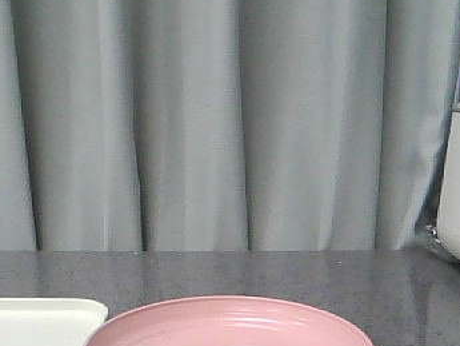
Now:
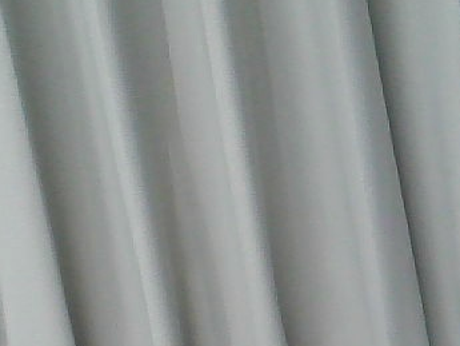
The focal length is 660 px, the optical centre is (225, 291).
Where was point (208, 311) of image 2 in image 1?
[163, 40]
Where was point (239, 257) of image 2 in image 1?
out of view
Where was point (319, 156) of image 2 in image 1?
out of view
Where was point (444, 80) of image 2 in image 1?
out of view
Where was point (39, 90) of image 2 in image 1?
out of view
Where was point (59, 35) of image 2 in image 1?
out of view
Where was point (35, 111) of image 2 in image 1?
out of view
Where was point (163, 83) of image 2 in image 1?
out of view
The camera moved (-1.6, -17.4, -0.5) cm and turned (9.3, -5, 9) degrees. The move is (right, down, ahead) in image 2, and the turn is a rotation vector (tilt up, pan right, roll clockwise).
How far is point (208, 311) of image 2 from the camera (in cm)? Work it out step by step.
Same point in image 1: (163, 40)
Lens distortion: small
With the camera's turn undone = (163, 40) rotated by (-9.3, 5, -9) degrees = (194, 165)
Parallax in y = 165 - 311 = -146 px
Pixels from centre = 165 - 291 = -126 px
Depth = (focal length × move down - pixels from centre × move ahead) / parallax = (660 × (-17.4) - (-126) × (-0.5)) / (-146) = (-11484 - 63) / (-146) = -11547 / (-146) = 79.1 cm
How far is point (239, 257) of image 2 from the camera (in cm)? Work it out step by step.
Same point in image 1: out of view, so can't triangulate
Estimated depth ≈ 76.9 cm
